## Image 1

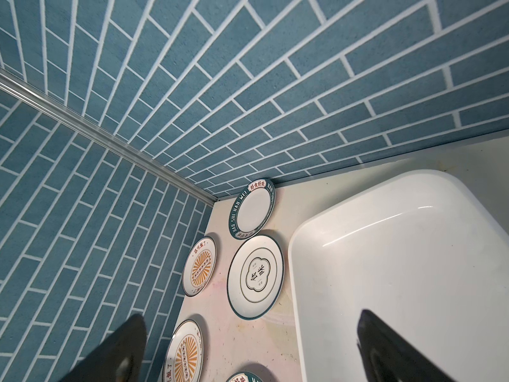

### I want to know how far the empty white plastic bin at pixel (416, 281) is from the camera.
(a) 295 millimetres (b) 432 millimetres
(a) 295 millimetres

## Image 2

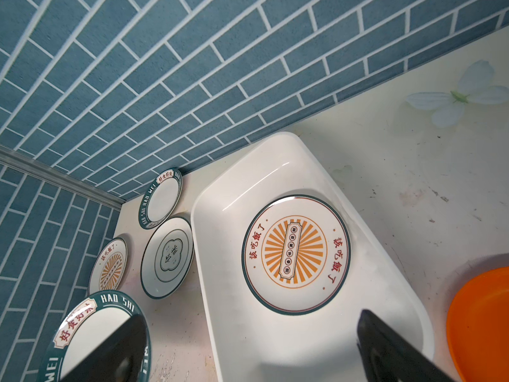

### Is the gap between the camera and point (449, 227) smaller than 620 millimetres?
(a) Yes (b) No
(a) Yes

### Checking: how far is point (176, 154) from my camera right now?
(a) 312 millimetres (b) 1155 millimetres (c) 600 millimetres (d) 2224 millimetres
(c) 600 millimetres

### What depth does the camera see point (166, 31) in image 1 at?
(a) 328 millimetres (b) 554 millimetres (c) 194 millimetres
(a) 328 millimetres

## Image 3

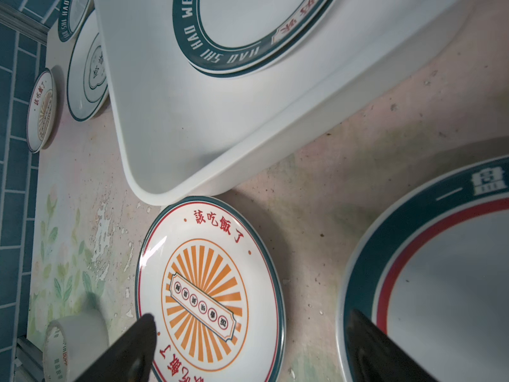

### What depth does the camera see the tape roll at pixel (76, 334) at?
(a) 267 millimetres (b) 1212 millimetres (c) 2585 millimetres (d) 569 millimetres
(a) 267 millimetres

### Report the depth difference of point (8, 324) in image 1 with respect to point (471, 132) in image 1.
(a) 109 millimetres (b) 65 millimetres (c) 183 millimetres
(a) 109 millimetres

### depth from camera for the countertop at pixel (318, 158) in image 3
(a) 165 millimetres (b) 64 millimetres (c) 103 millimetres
(a) 165 millimetres

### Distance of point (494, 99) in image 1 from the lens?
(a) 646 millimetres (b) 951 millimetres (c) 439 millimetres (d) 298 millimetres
(d) 298 millimetres

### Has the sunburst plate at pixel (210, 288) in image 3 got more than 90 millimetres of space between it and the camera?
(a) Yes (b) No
(a) Yes

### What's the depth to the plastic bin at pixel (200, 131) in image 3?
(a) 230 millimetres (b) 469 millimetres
(a) 230 millimetres

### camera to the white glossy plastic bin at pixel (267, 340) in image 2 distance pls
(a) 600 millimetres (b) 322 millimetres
(b) 322 millimetres

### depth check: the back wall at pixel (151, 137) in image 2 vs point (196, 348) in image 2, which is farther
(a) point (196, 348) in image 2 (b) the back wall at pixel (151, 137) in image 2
(b) the back wall at pixel (151, 137) in image 2

